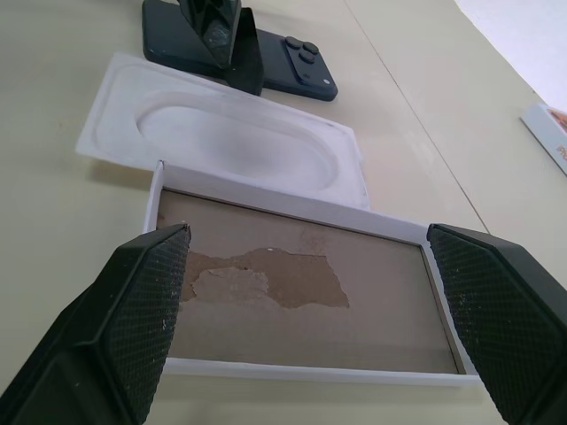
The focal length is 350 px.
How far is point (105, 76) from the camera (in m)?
0.216
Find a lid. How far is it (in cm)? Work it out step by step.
Location: (154, 112)
Endpoints: (95, 102), (361, 172)
Apparent span = sqrt((361 - 95)**2 + (172 - 102)**2) = 275 px
Real span ~ 18.4 cm
Distance from the camera = focal length * real span / apparent span = 350 * 18.4 / 275 = 23.4 cm
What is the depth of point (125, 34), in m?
0.264
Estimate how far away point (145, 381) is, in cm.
6.9
